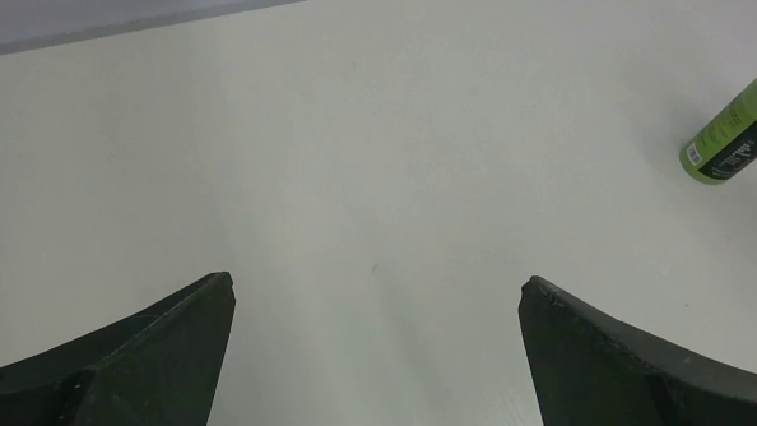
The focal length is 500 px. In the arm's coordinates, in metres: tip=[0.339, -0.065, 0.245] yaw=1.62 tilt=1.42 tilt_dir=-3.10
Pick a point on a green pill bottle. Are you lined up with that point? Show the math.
Green pill bottle: pixel (735, 138)
Going straight down, the gripper lands at: (353, 422)
Error right in the image ≈ 0.317 m
Error up in the image ≈ 0.221 m
Image right, in the arm's axes = (cos(yaw), sin(yaw)) = (cos(1.62), sin(1.62)) = (-0.049, 0.999)
Image up, in the arm's axes = (-sin(yaw), cos(yaw)) = (-0.999, -0.049)
Move = error right × image right + error up × image up = 0.317 × (-0.049, 0.999) + 0.221 × (-0.999, -0.049) = (-0.236, 0.306) m
Target = tip + move = (0.339, -0.065) + (-0.236, 0.306) = (0.103, 0.241) m
Distance to move = √((-0.236)² + 0.306²) = 0.386 m
Lined up (within 0.02 m)? 0.386 ≥ 0.02, so no
